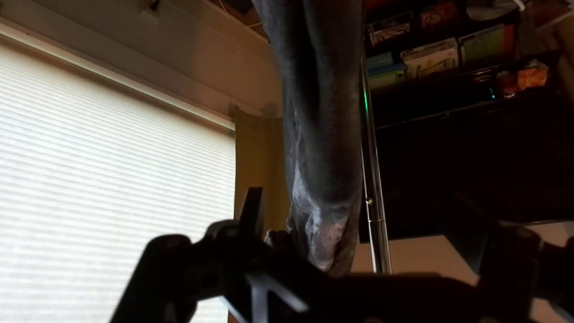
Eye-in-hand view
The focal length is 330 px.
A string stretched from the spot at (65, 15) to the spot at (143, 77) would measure 33.3 centimetres.
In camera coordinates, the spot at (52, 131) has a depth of 105.0 centimetres.
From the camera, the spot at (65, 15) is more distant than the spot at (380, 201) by 72.6 centimetres.
